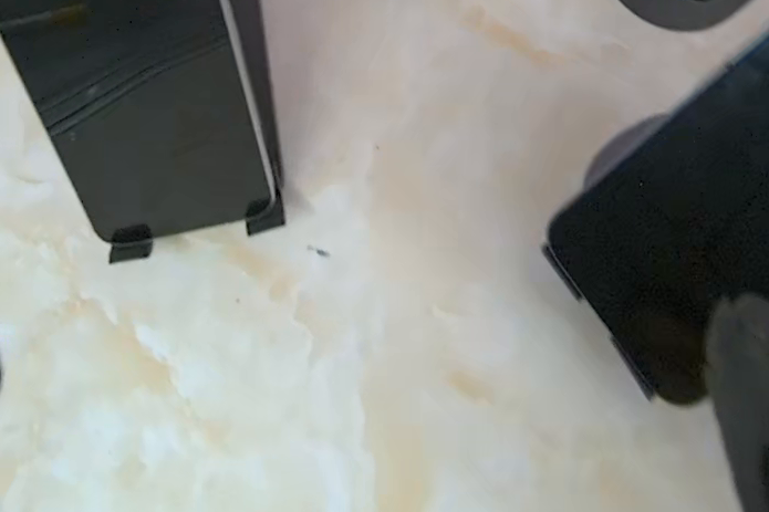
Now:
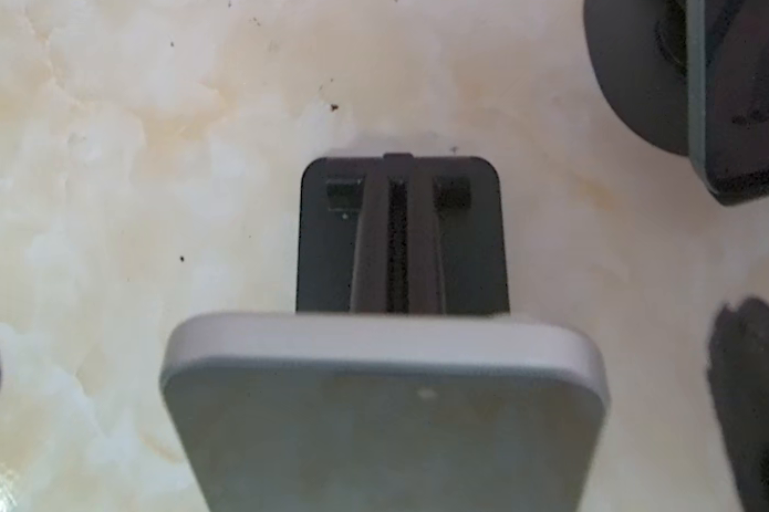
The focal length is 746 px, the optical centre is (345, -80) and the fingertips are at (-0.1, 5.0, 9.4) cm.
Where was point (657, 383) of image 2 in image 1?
[366, 58]
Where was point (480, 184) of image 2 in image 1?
out of view
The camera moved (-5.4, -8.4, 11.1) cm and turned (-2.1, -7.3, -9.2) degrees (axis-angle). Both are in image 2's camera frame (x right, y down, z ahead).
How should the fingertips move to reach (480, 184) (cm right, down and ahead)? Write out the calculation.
In image 1: out of view, so can't triangulate
Estimated depth: about 25.4 cm
Right of the camera: about 4.6 cm
Down from the camera: about 8.4 cm
Offset = (right, down, depth) - fingertips = (4.6, 8.4, 25.4) - (-0.1, 5.0, 9.4) = (4.7, 3.4, 16.0) cm
Is that point where the fingertips would close? no
